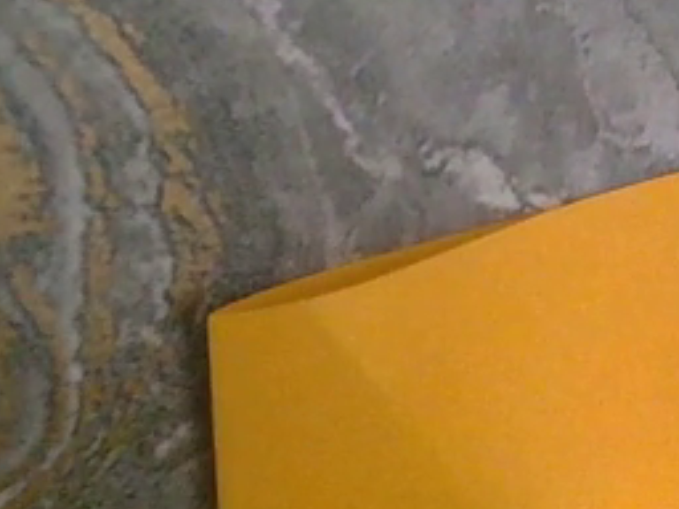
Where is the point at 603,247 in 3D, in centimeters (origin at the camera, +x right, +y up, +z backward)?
(2.3, 0.1, -8.8)

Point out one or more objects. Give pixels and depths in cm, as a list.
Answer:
- paper [637,361]: 9.3 cm

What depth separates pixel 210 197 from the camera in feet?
0.212

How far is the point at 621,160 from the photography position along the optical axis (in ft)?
0.292

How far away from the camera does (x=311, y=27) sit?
66 mm

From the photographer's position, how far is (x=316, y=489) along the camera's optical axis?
73 millimetres

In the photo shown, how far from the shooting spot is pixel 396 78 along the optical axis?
71 millimetres

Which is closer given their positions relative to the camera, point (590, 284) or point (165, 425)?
point (165, 425)

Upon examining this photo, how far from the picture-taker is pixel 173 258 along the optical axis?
0.064 metres

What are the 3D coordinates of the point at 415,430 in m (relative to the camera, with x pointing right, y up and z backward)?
(0.006, -0.013, -0.077)

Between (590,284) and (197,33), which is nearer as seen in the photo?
(197,33)

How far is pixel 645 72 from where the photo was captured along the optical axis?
8.8 centimetres

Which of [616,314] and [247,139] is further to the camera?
[616,314]

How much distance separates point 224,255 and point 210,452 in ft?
0.042

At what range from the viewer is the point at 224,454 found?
0.068m
